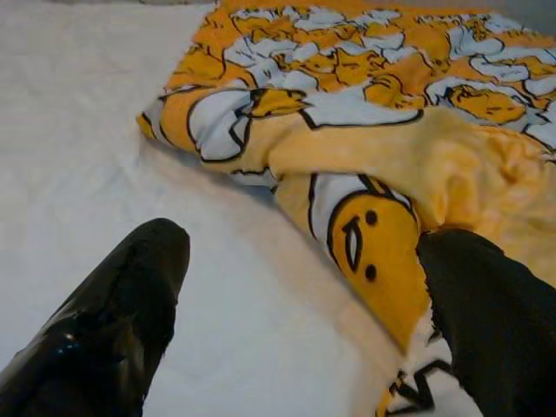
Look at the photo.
Operator: If I'm looking through this camera, how far away is the surface at 362,255 in m?
Robot: Roughly 0.245 metres
Operator: How far off is the surface at 299,240 from whoever took this picture in m?
Robot: Roughly 0.325 metres
Operator: Estimate how far from the lens the surface at 446,231 is. Answer in m.
Robot: Roughly 0.099 metres
